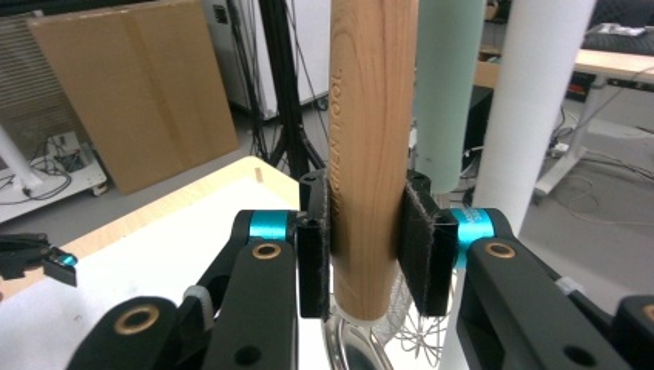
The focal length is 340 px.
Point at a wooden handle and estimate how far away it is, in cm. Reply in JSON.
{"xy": [374, 25], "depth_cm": 7.7}
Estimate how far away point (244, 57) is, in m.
1.312
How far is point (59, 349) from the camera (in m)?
0.440
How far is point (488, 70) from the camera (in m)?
2.286
